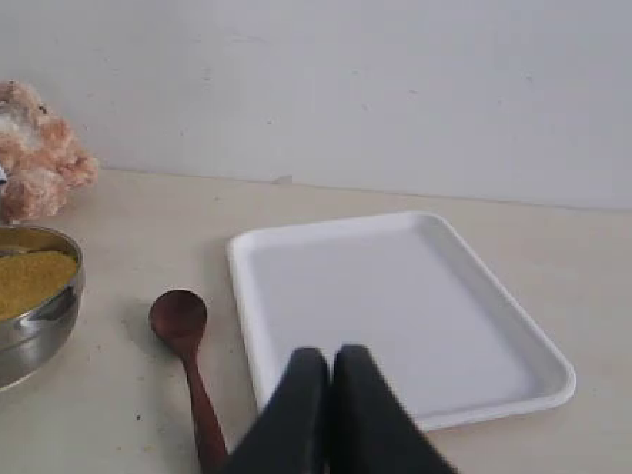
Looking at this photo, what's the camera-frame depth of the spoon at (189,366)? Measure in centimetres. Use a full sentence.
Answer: The spoon at (189,366) lies at roughly 46.6 cm from the camera.
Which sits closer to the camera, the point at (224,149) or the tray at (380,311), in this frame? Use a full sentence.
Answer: In the comparison between the point at (224,149) and the tray at (380,311), the closer to the camera is the tray at (380,311).
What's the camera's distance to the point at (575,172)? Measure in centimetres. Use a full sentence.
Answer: Seen from the camera, the point at (575,172) lies at a depth of 65.9 cm.
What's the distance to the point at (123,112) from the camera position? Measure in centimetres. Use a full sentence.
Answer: The estimated depth of the point at (123,112) from the camera is 74.6 cm.
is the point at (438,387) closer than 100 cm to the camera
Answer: Yes.
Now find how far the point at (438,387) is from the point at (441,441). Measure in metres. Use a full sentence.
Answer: The Euclidean distance from the point at (441,441) to the point at (438,387) measures 0.047 m.
